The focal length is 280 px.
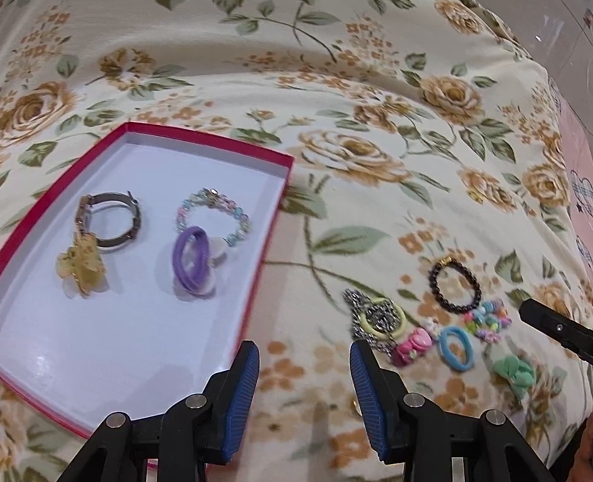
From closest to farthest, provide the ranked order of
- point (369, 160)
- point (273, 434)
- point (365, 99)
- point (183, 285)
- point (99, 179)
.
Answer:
point (273, 434) < point (183, 285) < point (99, 179) < point (369, 160) < point (365, 99)

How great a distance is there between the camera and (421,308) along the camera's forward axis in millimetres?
221

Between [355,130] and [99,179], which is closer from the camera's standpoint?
[99,179]

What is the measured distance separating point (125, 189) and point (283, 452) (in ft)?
0.850

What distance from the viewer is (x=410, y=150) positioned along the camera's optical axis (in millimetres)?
408

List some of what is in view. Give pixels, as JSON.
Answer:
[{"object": "silver chain", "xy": [370, 315]}]

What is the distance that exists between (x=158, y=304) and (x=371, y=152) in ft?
1.039

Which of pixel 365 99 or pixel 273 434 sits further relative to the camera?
pixel 365 99

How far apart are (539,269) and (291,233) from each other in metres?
0.373

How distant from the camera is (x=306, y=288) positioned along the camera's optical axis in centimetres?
21.1

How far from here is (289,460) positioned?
0.124 metres

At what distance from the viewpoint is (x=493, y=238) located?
12.18 inches

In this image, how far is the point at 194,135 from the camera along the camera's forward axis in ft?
0.920

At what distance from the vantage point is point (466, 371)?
17.7cm

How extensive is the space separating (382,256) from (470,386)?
0.140m

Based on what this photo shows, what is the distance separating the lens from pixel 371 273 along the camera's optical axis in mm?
235

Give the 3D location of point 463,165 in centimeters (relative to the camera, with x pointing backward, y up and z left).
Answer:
(-45.3, 15.4, -31.3)

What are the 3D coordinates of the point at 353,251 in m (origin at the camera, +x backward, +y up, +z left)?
(-0.247, -0.009, -0.050)
